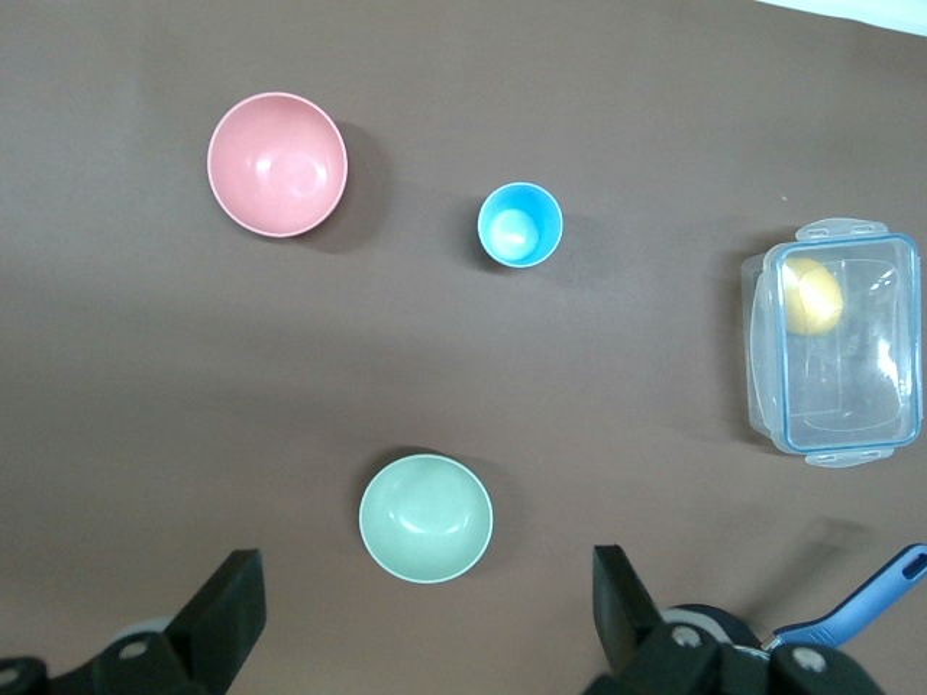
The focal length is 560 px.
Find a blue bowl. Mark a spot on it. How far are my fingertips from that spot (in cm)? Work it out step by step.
Where the fingertips would meet: at (430, 553), depth ~ 16.4 cm
Blue bowl: at (519, 223), depth ~ 58.1 cm
Ahead = object depth - fingertip depth = 58.1 - 16.4 = 41.7 cm
Right of the fingertips ~ 6.5 cm
Down from the fingertips ~ -19.0 cm
Distance = sqrt(ahead**2 + right**2 + down**2) = sqrt(41.7**2 + 6.5**2 + (-19.0)**2) = 46.3 cm
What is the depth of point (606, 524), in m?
0.615
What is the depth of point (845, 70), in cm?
57.0
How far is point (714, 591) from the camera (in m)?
0.620
